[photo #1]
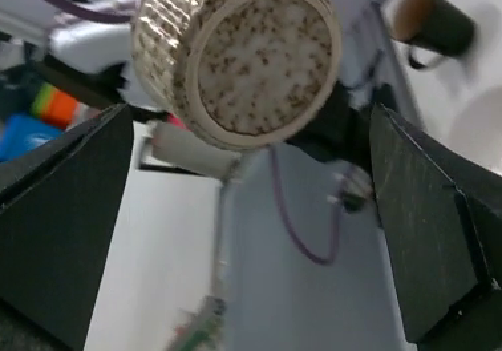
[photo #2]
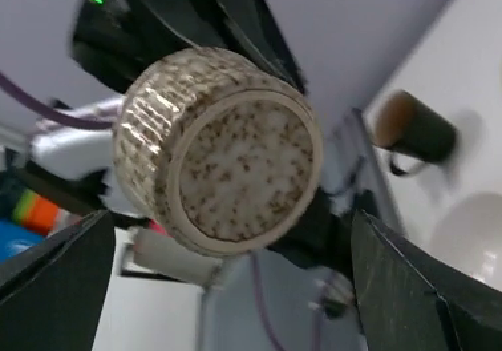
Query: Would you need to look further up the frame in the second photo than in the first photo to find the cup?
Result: no
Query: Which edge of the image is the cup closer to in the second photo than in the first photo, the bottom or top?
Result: bottom
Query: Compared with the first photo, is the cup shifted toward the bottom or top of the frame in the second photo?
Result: bottom
